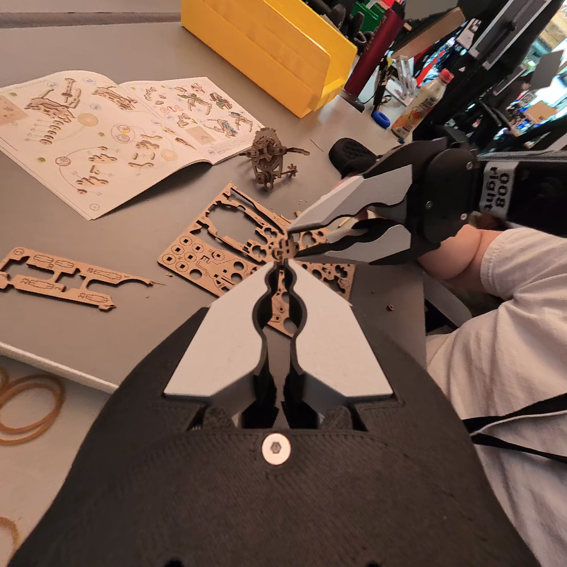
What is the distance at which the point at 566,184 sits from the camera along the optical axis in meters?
0.132

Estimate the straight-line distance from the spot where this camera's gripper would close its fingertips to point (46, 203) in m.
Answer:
0.188

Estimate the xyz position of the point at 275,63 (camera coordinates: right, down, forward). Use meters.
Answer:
(-0.014, -0.376, 0.406)

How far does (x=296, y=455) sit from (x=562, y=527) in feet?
1.010

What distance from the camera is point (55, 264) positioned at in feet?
0.528

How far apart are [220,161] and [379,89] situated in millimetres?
775

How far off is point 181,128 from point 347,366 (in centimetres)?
33.3

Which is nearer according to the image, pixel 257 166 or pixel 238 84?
pixel 257 166

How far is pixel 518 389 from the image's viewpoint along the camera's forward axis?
25.6cm

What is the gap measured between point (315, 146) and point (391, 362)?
1.467 feet

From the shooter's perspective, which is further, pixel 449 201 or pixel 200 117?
pixel 200 117

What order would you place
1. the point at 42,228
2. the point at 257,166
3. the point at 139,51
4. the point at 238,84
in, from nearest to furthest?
the point at 42,228, the point at 257,166, the point at 139,51, the point at 238,84

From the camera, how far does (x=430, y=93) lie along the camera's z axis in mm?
704

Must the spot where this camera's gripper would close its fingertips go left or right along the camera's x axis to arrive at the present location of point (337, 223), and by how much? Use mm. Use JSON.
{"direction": "right", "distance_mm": 78}

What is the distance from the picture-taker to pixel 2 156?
0.183 metres

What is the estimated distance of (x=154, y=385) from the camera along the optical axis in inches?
2.63

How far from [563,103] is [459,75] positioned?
173.71 inches

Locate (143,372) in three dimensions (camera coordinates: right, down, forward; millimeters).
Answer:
(-42, 26, 71)

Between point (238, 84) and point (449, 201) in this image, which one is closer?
point (449, 201)

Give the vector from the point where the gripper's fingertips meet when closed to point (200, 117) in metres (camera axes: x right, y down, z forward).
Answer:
(-0.109, -0.205, 0.162)

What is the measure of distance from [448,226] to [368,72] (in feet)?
2.724

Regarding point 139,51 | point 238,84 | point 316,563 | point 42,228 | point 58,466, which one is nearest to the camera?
point 316,563

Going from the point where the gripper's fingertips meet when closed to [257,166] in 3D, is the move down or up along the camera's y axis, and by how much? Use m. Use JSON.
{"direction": "up", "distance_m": 0.130}

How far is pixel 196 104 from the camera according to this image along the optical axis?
32.7 centimetres

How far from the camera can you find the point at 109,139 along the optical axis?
0.722 ft

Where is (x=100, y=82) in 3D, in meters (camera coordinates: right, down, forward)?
(-0.188, -0.206, 0.244)

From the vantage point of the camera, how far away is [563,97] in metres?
3.777
